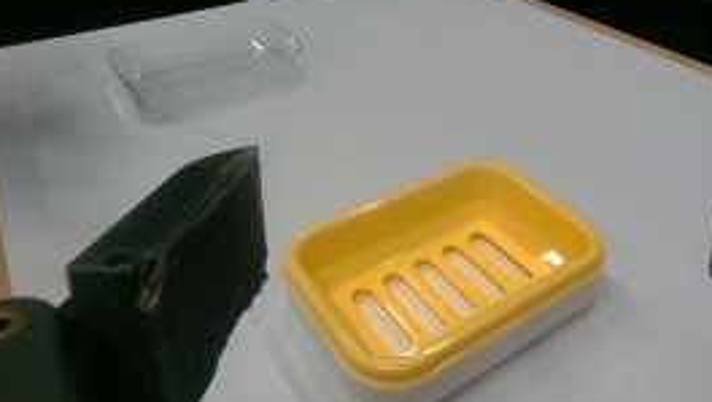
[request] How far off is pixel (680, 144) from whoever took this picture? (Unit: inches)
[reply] 14.6 in
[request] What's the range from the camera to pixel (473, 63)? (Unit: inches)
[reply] 19.1 in
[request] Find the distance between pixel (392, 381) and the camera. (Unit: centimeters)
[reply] 21.4 cm
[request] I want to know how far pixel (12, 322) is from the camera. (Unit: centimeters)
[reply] 6.6 cm
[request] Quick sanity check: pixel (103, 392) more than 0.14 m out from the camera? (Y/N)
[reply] N
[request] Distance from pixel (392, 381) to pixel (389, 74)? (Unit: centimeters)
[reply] 31.5 cm
